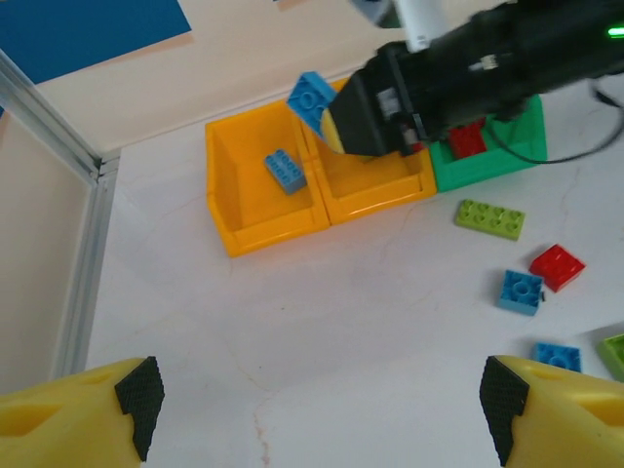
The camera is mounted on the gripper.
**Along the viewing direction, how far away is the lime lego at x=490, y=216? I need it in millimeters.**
About 406 millimeters.

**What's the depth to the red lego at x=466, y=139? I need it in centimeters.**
About 45 centimeters.

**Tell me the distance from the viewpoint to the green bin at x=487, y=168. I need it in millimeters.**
About 406 millimeters.

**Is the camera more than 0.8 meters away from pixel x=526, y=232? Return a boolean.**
False

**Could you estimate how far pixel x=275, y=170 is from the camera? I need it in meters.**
About 0.50 meters.

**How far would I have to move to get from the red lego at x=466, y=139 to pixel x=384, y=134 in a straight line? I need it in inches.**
About 9 inches.

